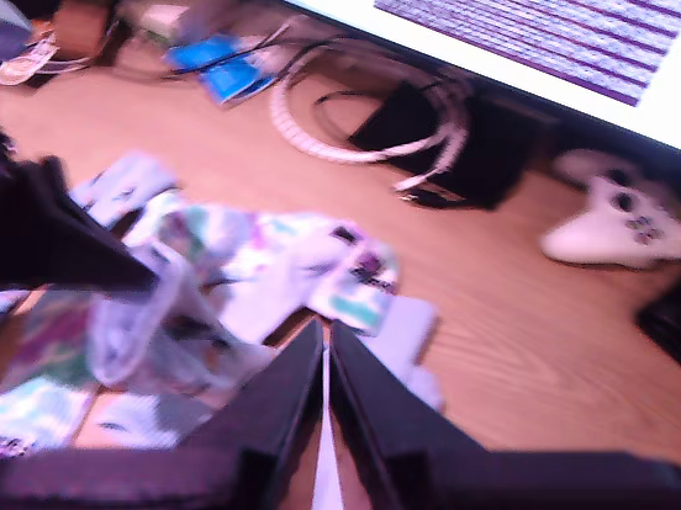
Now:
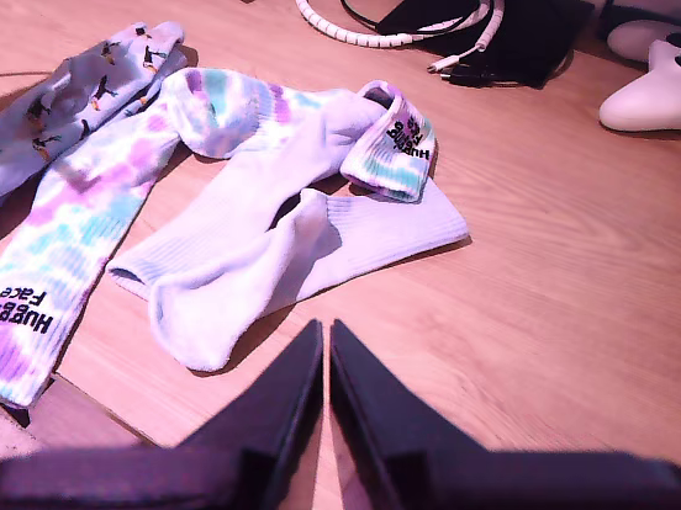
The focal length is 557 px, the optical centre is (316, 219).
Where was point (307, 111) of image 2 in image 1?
[281, 237]
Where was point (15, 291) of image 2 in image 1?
[5, 440]
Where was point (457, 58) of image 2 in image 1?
[418, 180]
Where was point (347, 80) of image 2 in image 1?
[317, 200]
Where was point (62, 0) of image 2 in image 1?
[49, 101]
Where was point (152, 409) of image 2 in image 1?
out of view
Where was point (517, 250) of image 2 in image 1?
[465, 388]
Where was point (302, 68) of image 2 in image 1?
[277, 185]
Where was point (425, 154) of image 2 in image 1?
[384, 286]
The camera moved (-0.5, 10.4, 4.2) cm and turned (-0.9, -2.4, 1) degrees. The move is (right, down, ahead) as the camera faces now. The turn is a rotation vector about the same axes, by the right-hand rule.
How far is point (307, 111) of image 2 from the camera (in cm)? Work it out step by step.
Same point in image 1: (281, 237)
Lens distortion: small
With the camera's turn undone = (281, 237) rotated by (0.9, 2.4, -1) degrees = (305, 229)
Parallax in y = 229 − 111 = 118 px
Pixels from centre = 229 − 219 = 10 px
Depth = (focal length × move down − pixels from centre × move ahead) / parallax = (557 × 10.4 − 10 × 4.2) / 118 = (5792.8 − 42) / 118 = 5750.8 / 118 = 48.7 cm
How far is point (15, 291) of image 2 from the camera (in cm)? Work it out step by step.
Same point in image 1: (5, 440)
Lens distortion: small
With the camera's turn undone = (5, 440) rotated by (0.9, 2.4, -1) degrees = (40, 430)
Parallax in y = 430 − 291 = 139 px
Pixels from centre = 430 − 219 = 211 px
Depth = (focal length × move down − pixels from centre × move ahead) / parallax = (557 × 10.4 − 211 × 4.2) / 139 = (5792.8 − 886.2) / 139 = 4906.6 / 139 = 35.3 cm
